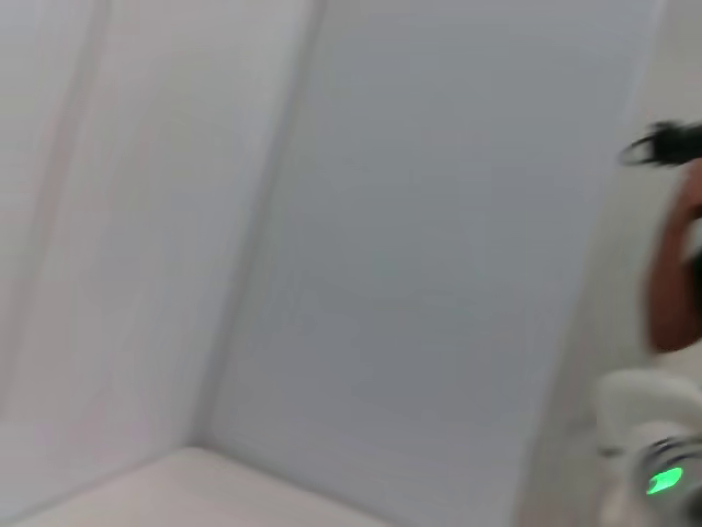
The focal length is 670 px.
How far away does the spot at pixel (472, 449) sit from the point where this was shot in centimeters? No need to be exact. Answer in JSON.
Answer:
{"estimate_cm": 77}
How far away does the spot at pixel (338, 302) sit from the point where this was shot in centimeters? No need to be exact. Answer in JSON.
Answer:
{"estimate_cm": 81}
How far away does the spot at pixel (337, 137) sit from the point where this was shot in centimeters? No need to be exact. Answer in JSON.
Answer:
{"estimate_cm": 81}
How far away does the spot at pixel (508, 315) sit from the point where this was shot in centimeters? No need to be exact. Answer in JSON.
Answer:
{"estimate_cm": 75}
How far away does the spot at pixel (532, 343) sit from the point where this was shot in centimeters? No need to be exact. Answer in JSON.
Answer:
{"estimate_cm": 74}
